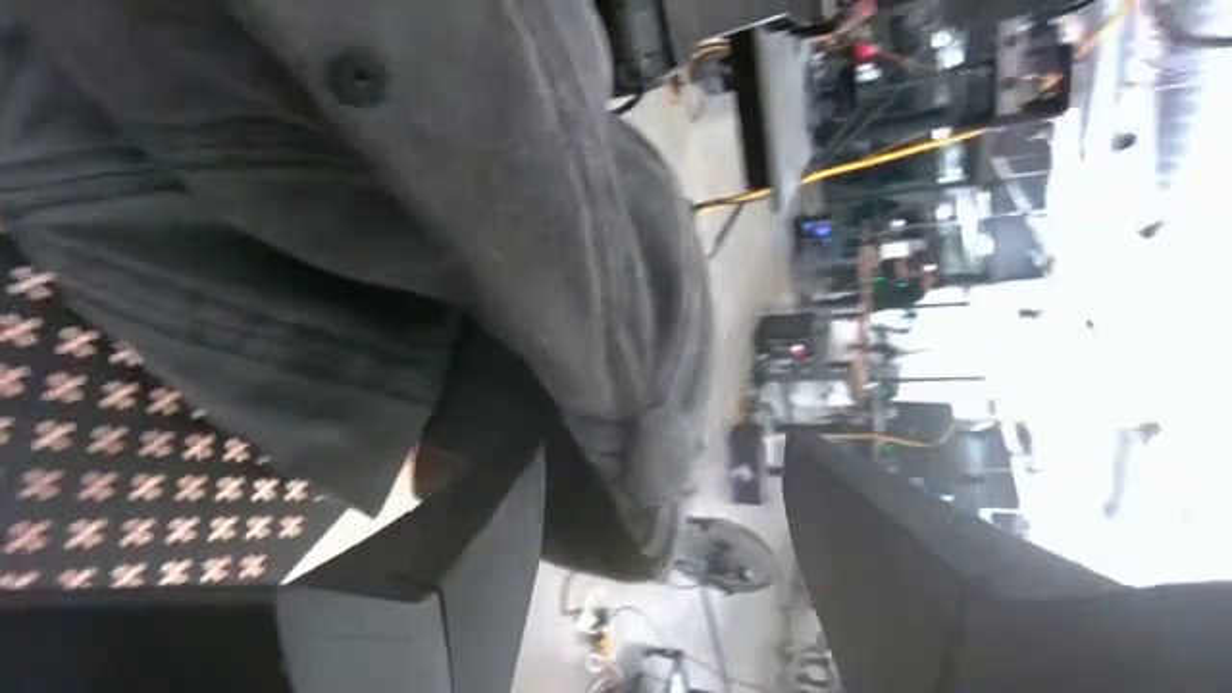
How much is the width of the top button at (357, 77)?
The physical width of the top button at (357, 77) comes out to 0.4 in.

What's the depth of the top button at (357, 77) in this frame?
The distance from the camera to the top button at (357, 77) is 4.2 in.

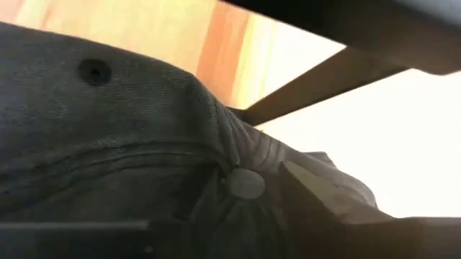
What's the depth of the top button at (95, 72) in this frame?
The distance from the camera to the top button at (95, 72) is 4.6 in.

